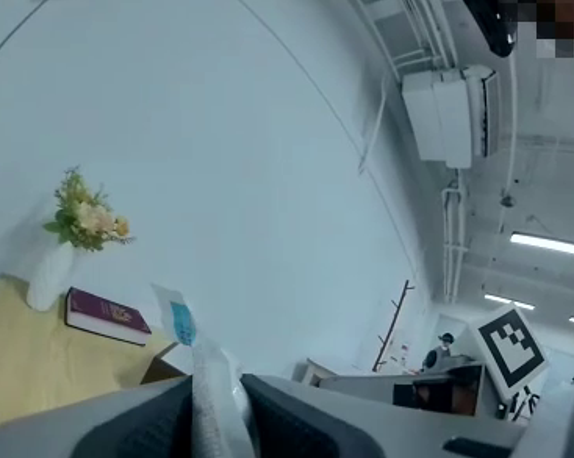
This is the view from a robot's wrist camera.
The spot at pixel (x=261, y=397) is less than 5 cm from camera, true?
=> Nope
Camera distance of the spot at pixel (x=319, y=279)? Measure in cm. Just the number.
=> 134.1
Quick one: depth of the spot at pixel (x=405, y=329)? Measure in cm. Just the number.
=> 291.2
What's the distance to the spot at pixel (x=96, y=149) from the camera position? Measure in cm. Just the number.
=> 50.9
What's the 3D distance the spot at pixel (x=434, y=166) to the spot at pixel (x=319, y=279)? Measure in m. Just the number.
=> 2.379
